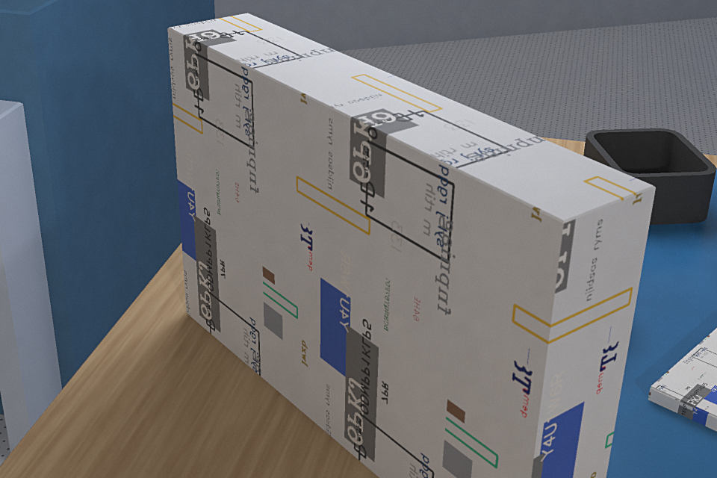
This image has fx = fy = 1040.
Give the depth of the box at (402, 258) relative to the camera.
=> about 49.4 centimetres
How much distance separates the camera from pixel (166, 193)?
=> about 233.0 centimetres
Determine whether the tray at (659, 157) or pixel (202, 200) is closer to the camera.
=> pixel (202, 200)
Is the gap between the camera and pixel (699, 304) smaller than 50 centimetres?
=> no
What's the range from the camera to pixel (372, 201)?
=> about 50.1 centimetres
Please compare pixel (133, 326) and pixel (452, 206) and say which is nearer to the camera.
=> pixel (452, 206)
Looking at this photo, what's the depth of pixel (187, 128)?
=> about 63.5 centimetres
